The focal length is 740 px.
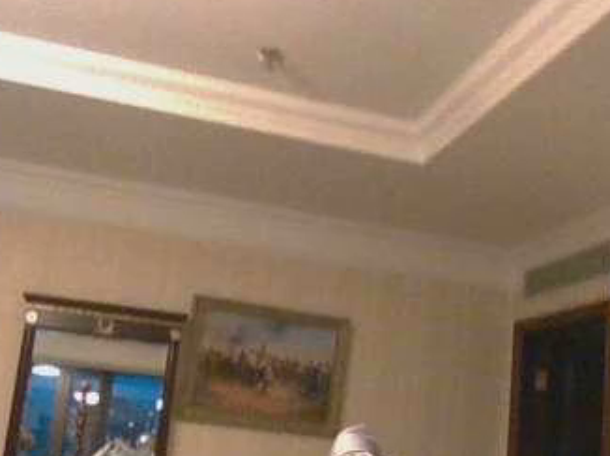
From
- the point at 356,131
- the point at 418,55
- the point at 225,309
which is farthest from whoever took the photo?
the point at 225,309

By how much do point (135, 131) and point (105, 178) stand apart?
679 millimetres

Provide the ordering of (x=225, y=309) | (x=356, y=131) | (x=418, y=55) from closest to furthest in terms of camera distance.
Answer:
(x=418, y=55)
(x=356, y=131)
(x=225, y=309)

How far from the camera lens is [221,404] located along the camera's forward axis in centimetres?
361.4

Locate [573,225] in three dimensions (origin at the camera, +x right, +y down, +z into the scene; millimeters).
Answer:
(1355, -12, 3687)

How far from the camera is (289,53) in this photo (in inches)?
102.94

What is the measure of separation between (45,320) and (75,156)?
30.61 inches

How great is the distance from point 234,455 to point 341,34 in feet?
6.973

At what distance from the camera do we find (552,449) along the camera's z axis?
3.791 metres

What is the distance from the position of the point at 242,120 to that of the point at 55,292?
135.7cm

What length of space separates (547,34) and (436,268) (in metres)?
2.060

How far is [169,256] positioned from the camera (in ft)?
12.278

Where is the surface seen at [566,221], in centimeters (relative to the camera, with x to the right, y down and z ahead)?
(130.6, -3.0, 365.9)

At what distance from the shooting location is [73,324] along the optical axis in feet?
11.428

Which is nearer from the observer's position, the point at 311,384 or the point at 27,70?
the point at 27,70

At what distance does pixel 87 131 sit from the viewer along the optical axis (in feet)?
10.437

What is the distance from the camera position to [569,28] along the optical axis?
2.110m

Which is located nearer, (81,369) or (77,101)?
(77,101)

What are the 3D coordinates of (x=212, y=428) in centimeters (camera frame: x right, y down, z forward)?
(-45.7, 99.6, 357.9)

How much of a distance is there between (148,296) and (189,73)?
1274 mm

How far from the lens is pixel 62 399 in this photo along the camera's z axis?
133.59 inches

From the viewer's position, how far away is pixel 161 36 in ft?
8.538

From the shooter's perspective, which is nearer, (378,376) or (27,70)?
(27,70)
